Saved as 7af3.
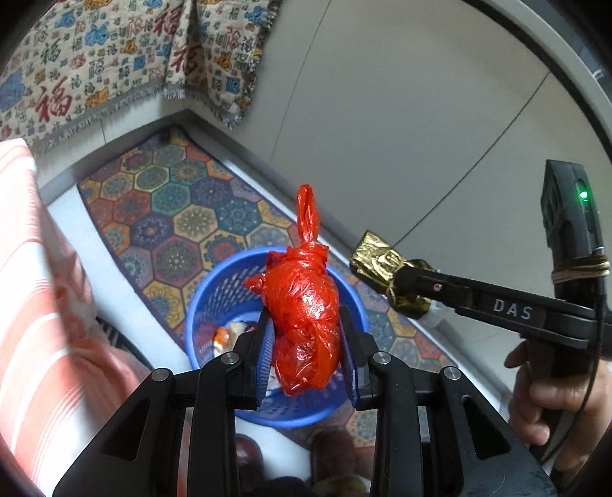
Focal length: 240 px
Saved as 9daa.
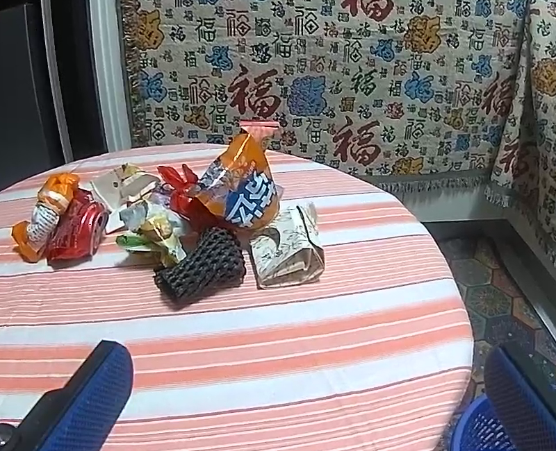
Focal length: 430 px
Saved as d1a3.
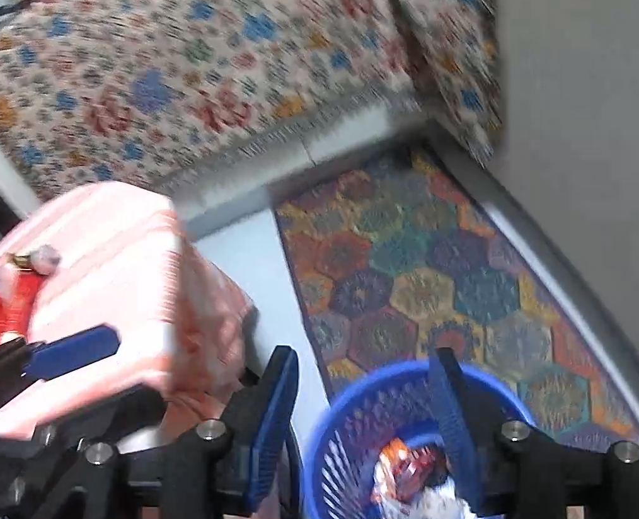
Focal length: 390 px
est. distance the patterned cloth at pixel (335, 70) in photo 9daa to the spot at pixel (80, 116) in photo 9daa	61.1 cm
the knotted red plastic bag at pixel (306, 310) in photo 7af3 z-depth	10.6 cm
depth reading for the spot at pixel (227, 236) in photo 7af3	62.4 cm
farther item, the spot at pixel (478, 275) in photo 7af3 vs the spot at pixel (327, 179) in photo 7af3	the spot at pixel (327, 179) in photo 7af3
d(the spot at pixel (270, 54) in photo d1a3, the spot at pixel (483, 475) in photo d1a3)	83.2 cm
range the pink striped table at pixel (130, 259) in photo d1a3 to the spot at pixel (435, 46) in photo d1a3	59.2 cm
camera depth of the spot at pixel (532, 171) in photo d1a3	57.1 cm
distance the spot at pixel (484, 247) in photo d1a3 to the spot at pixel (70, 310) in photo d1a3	73.9 cm
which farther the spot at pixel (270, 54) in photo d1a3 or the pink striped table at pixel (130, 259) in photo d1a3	the spot at pixel (270, 54) in photo d1a3
